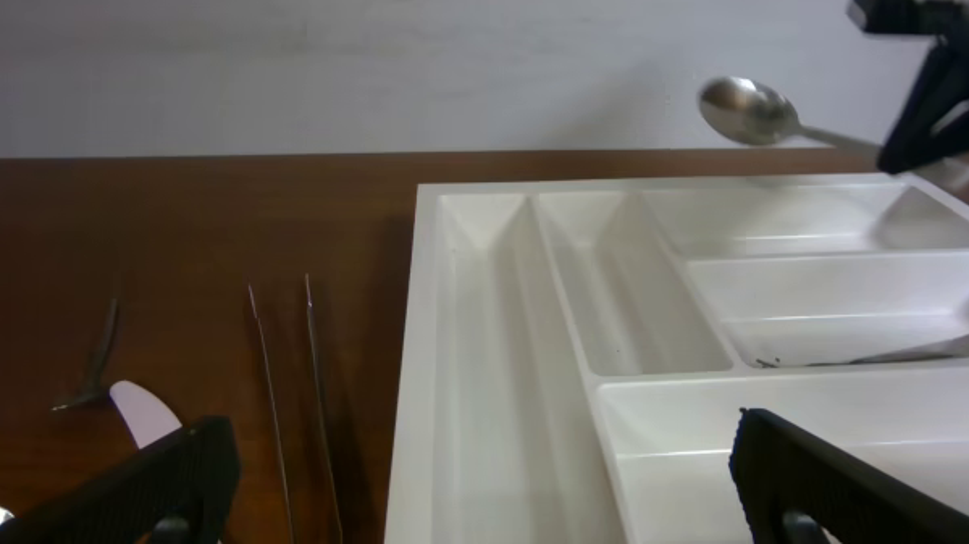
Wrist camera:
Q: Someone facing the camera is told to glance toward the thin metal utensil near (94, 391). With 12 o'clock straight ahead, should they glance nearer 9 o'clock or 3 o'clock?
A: 3 o'clock.
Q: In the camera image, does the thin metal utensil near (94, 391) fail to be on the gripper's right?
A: Yes.
